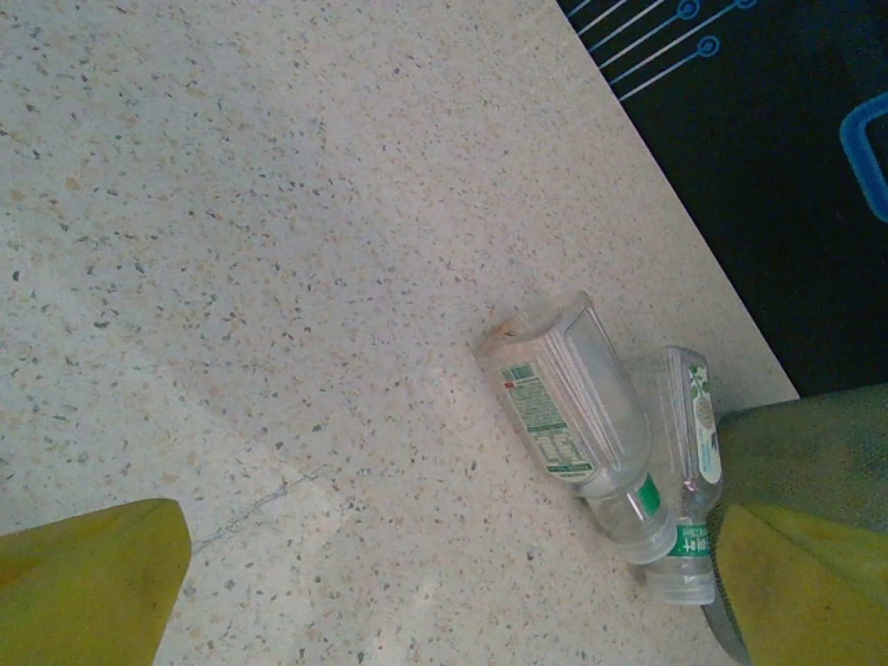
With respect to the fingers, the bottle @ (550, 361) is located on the right.
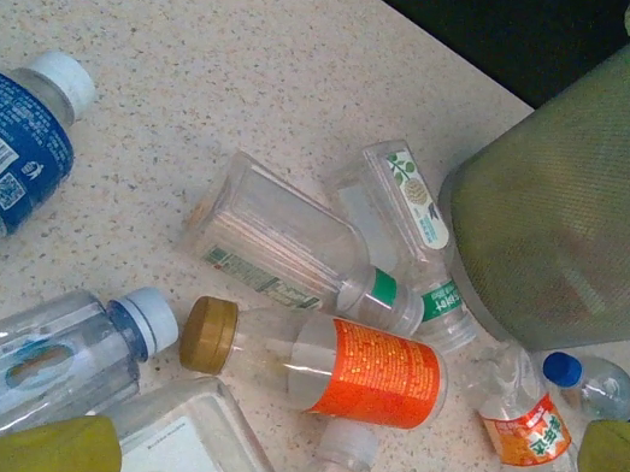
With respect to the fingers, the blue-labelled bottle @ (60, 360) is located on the left.
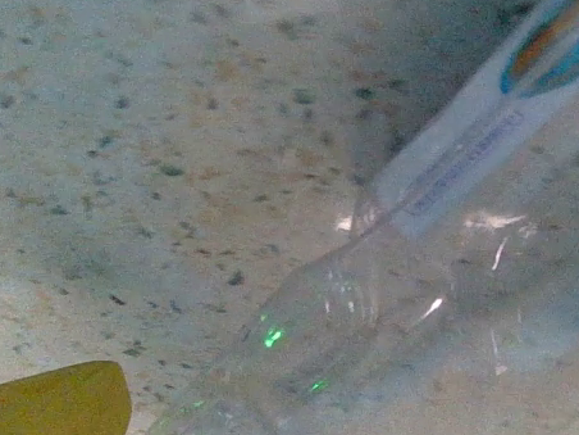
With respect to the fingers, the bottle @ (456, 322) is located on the right.
